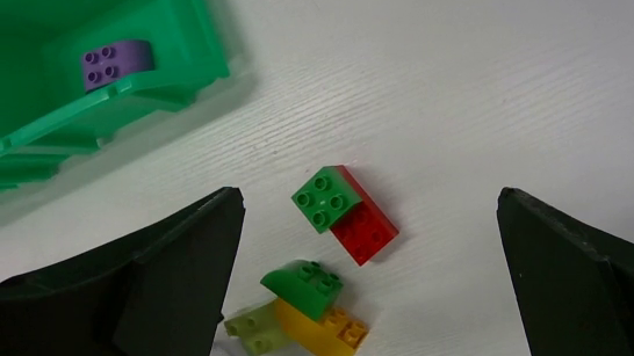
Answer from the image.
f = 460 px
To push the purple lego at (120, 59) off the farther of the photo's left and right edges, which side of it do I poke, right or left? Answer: left
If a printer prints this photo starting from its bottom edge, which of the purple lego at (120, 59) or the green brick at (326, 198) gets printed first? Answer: the green brick
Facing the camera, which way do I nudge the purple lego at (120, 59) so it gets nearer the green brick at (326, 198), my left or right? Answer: left
